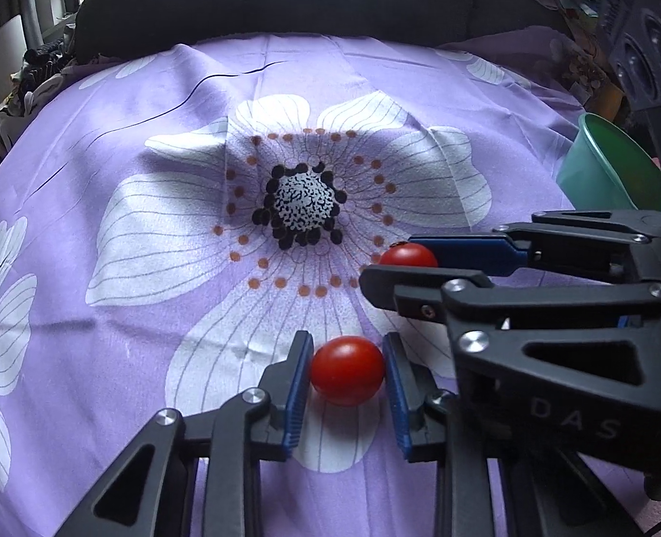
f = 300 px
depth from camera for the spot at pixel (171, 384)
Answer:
3.8 inches.
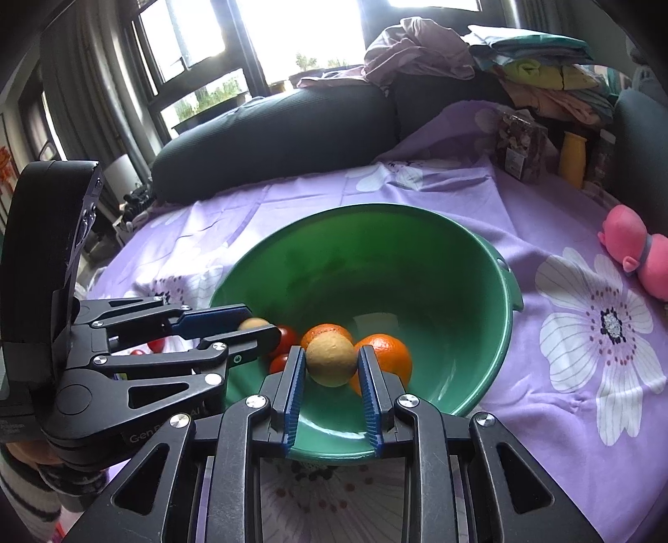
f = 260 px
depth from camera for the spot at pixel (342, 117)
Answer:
18.6 inches.
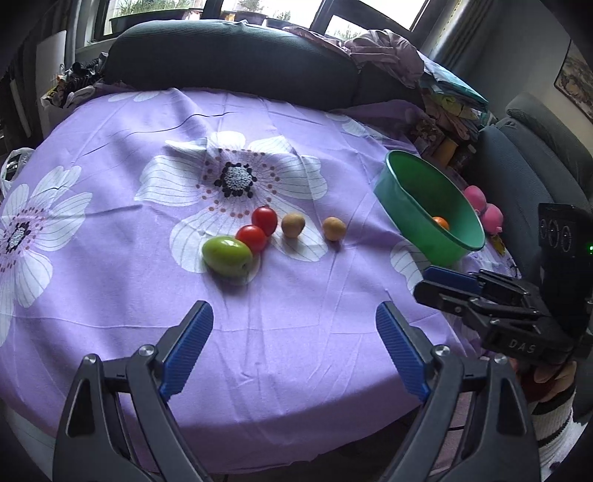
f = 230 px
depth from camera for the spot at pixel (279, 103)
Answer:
18.7 inches.
